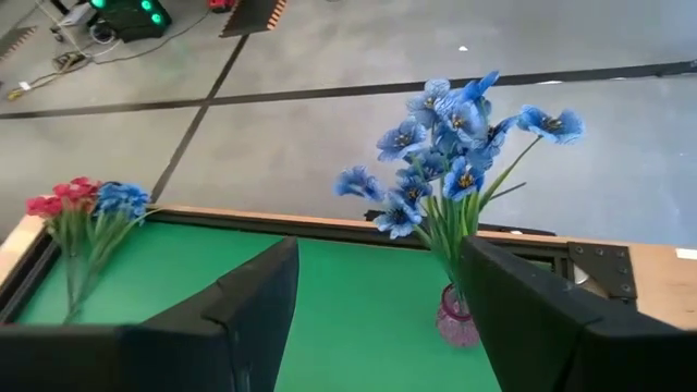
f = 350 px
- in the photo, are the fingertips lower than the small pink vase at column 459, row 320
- no
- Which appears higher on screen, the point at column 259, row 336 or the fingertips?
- the fingertips
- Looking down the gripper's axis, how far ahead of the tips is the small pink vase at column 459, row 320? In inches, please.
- 8.7 inches
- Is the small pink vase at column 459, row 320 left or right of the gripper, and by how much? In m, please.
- right 0.112 meters
